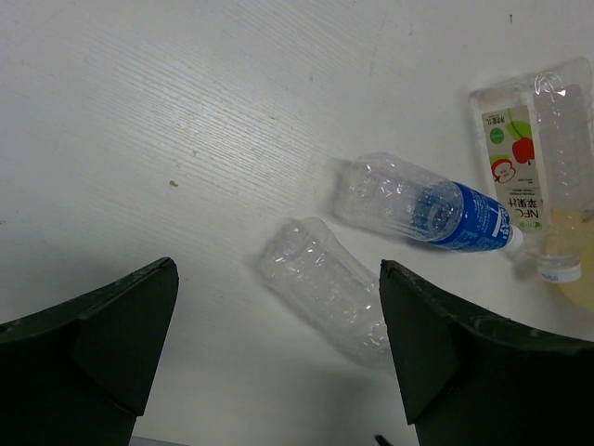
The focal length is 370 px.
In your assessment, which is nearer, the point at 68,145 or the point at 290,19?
the point at 68,145

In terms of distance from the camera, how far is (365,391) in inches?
15.07

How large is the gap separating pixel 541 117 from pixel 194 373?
39.6 cm

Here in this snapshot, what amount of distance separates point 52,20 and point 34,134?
0.264 feet

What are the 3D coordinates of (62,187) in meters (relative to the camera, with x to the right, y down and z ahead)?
(-0.168, -0.029, 0.266)

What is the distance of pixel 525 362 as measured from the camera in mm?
55

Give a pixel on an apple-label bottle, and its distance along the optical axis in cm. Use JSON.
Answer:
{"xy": [521, 158], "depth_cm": 36.5}

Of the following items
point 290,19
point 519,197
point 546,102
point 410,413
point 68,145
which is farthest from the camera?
point 519,197

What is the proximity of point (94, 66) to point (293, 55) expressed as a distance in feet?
0.526

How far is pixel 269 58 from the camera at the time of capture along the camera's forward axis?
0.312m

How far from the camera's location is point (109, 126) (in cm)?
27.3

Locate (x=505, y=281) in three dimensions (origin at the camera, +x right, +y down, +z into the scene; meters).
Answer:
(0.264, 0.067, 0.443)

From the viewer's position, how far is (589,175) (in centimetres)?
36.9

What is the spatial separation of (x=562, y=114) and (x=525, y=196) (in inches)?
3.27

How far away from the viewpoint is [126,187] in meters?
0.282

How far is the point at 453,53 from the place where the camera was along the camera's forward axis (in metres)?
0.380

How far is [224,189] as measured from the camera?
1.014 feet

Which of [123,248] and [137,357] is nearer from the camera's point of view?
[137,357]
